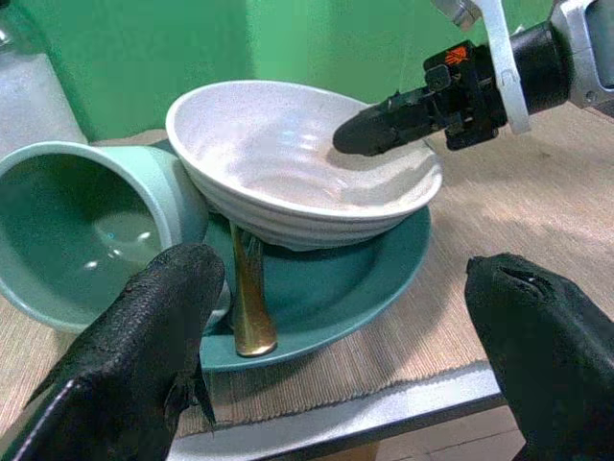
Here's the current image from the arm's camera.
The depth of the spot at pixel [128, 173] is 14.9 centimetres.
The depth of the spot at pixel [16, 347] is 21.9 centimetres.
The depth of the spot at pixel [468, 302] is 10.1 centimetres.
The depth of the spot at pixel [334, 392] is 19.9 centimetres.
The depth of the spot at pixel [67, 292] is 17.6 centimetres.
